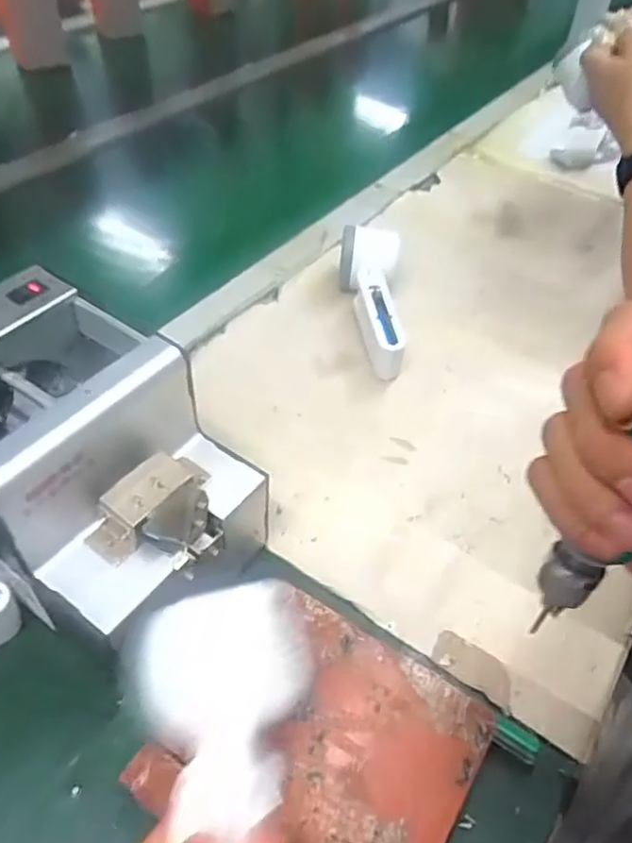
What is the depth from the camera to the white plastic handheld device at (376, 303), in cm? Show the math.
Opposite edges: (370, 226), (378, 378)
True span parallel to the image plane ~ 14.1 cm
Span in the image = sqrt((378 - 370)**2 + (378 - 226)**2) = 152 px
Focal length ~ 630 px
Distance from the camera = focal length * true span / span in the image = 630 * 14.1 / 152 = 58.4 cm
